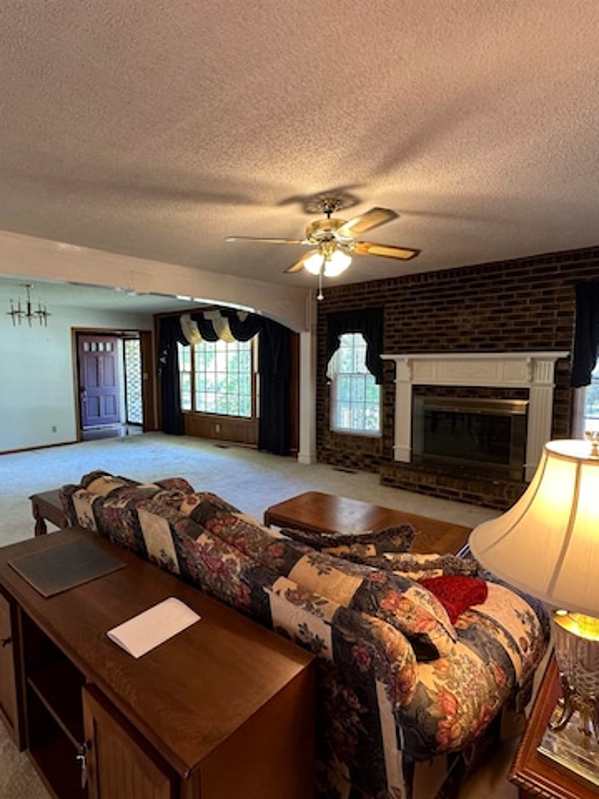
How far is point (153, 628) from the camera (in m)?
1.147
